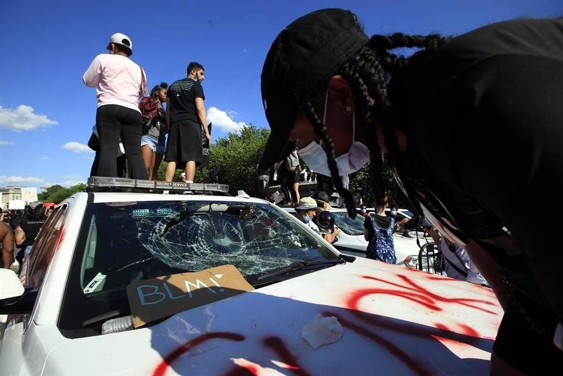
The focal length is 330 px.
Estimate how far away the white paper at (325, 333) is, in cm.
122.0
